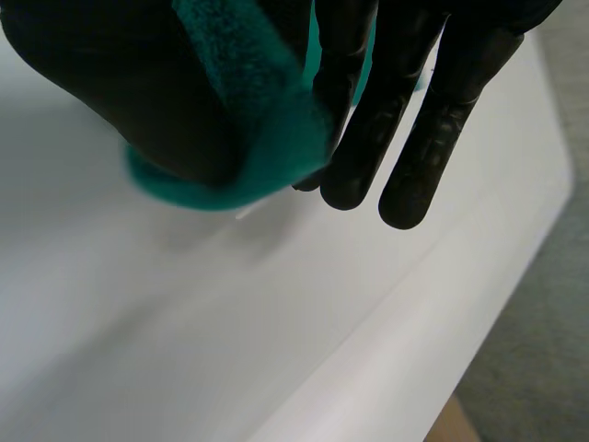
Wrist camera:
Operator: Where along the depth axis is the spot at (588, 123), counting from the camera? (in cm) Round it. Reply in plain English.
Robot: The spot at (588, 123) sits about 57 centimetres away.
